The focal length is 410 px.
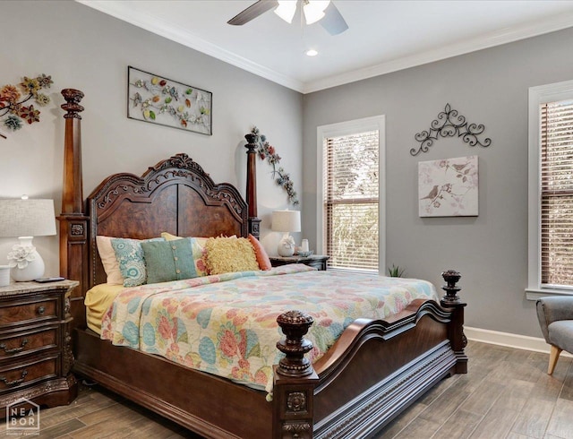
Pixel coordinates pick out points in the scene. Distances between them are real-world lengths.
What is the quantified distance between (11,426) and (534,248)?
169 inches

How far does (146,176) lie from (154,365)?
1815 millimetres

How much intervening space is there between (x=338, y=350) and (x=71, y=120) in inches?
101

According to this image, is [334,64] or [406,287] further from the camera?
[334,64]

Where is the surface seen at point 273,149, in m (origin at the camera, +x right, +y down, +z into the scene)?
(-0.16, -0.88, 5.10)

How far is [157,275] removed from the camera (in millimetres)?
3006

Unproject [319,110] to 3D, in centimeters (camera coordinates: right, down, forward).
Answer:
(44, -146, 545)

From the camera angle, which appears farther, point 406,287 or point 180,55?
point 180,55

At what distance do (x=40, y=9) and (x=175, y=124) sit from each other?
1.37 metres

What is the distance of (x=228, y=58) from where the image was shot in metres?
4.50

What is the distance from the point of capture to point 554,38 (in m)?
3.77

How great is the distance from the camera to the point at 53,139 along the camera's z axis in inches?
123

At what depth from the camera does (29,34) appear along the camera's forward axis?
2990mm

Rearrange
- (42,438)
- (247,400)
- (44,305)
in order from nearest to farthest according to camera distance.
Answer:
(247,400)
(42,438)
(44,305)

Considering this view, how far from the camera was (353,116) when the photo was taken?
16.8 feet

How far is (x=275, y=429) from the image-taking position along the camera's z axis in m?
1.68

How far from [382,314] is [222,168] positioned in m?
2.61

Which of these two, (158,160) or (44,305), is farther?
(158,160)

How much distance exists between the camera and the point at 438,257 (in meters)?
4.43

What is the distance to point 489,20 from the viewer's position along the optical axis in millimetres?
3750

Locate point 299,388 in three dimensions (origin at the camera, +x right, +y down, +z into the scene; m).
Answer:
(0.05, 0.68, 1.65)

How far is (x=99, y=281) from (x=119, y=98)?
1590 millimetres

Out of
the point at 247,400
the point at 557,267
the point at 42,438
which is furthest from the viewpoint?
the point at 557,267
